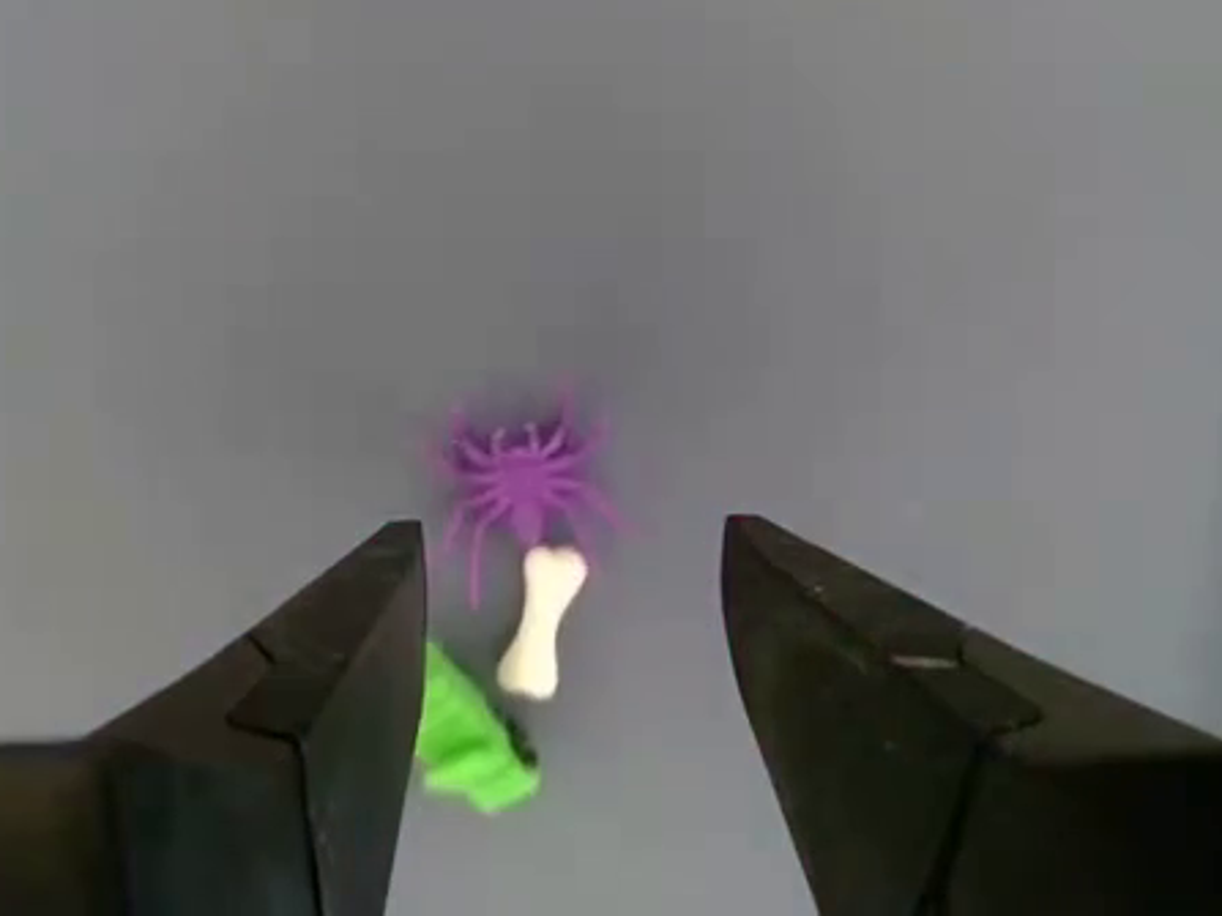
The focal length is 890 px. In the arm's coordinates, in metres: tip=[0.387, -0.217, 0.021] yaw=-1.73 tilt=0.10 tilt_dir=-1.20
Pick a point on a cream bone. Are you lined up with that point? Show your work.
Cream bone: pixel (545, 624)
Where the gripper would land: (543, 504)
Gap right in the image ≈ 0.001 m
Gap up in the image ≈ -0.020 m
Image right, in the arm's axes = (cos(yaw), sin(yaw)) = (cos(-1.73), sin(-1.73)) = (-0.159, -0.987)
Image up, in the arm's axes = (-sin(yaw), cos(yaw)) = (0.987, -0.159)
Move = gap right × image right + gap up × image up = 0.001 × (-0.159, -0.987) + (-0.020) × (0.987, -0.159) = (-0.020, 0.002) m
Goal = tip + move = (0.387, -0.217) + (-0.020, 0.002) = (0.367, -0.215) m
Length of the move = √((-0.020)² + 0.002²) = 0.02010 m
Lined up (within 0.02 m)? 0.02010 ≥ 0.02, so no
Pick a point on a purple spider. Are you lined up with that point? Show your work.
Purple spider: pixel (523, 468)
Where the gripper would land: (543, 504)
Gap right in the image ≈ -0.003 m
Gap up in the image ≈ 0.006 m
Image right, in the arm's axes = (cos(yaw), sin(yaw)) = (cos(-1.73), sin(-1.73)) = (-0.159, -0.987)
Image up, in the arm's axes = (-sin(yaw), cos(yaw)) = (0.987, -0.159)
Move = gap right × image right + gap up × image up = -0.003 × (-0.159, -0.987) + 0.006 × (0.987, -0.159) = (0.006, 0.002) m
Goal = tip + move = (0.387, -0.217) + (0.006, 0.002) = (0.393, -0.215) m
Length of the move = √(0.006² + 0.002²) = 0.006 m
Lined up (within 0.02 m)? 0.006 < 0.02, so yes
